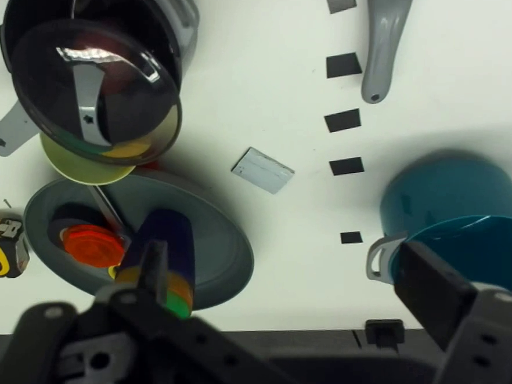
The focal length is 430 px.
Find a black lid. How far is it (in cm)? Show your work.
Pixel: (98, 94)
Endpoints: (14, 49), (177, 133)
Size in pixels = √((177 - 14)² + (133 - 49)²) = 183 px
True size ≈ 11.2 cm
Distance = focal length × true size / size in pixels = 430 × 11.2 / 183 = 26.3 cm
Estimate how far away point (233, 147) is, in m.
0.40
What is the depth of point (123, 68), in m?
0.25
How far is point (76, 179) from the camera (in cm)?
33.3
